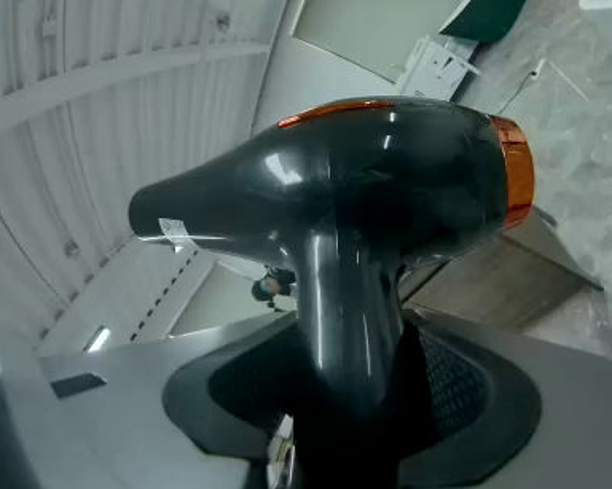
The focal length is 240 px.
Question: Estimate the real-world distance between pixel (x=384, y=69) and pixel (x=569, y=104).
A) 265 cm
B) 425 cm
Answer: A) 265 cm

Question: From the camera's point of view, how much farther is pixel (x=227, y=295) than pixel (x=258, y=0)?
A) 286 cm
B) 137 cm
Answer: A) 286 cm

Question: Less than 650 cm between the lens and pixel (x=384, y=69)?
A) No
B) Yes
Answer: B) Yes

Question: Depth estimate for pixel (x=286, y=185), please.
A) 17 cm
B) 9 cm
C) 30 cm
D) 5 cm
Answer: B) 9 cm

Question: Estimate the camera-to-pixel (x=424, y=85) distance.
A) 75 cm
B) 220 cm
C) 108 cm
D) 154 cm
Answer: B) 220 cm

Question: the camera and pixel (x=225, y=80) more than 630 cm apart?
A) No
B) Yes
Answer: A) No

